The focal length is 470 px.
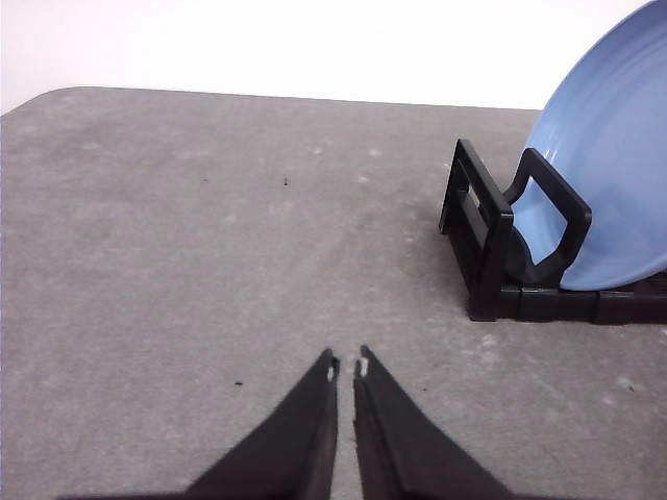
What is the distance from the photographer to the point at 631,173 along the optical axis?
31.7 centimetres

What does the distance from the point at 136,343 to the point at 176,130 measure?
35.4 cm

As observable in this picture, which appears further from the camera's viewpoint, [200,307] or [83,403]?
[200,307]

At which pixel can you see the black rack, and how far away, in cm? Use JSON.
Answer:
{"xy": [490, 260], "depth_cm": 28.9}

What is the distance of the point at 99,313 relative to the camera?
29.3 cm

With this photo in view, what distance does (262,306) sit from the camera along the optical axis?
308mm

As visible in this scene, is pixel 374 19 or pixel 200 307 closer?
pixel 200 307

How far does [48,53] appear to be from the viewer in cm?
66.6

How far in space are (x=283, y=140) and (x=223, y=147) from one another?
0.234ft

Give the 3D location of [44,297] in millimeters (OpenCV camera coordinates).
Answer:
(-192, 30, 303)

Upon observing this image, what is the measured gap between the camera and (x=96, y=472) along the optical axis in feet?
0.684

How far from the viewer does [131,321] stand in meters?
0.289

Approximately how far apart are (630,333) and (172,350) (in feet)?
0.935

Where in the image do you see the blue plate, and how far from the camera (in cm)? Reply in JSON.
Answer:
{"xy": [614, 176], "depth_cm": 33.0}

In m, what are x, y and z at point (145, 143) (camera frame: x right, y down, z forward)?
(-0.222, -0.117, 0.523)

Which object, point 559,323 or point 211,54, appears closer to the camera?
point 559,323

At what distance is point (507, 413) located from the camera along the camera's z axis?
0.250 meters

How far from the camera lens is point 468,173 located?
0.337m

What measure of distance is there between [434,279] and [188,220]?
0.674 feet
